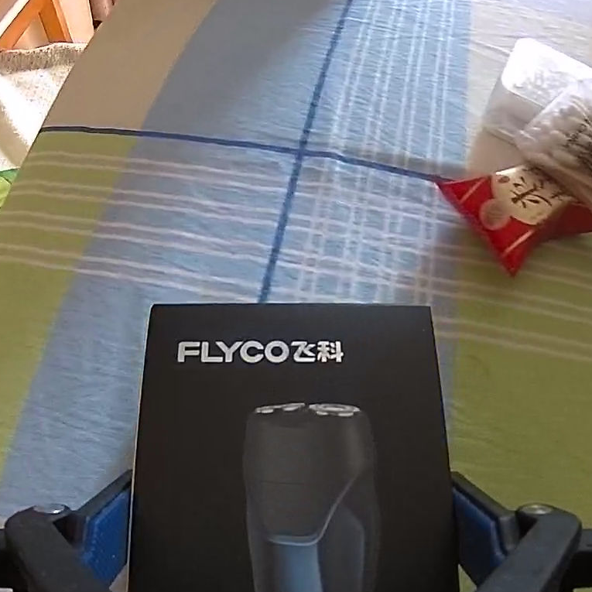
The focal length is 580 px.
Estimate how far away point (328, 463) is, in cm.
11.8
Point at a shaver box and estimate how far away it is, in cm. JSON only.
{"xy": [293, 468], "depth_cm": 11.7}
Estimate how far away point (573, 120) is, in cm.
19.8
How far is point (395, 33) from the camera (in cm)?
28.5
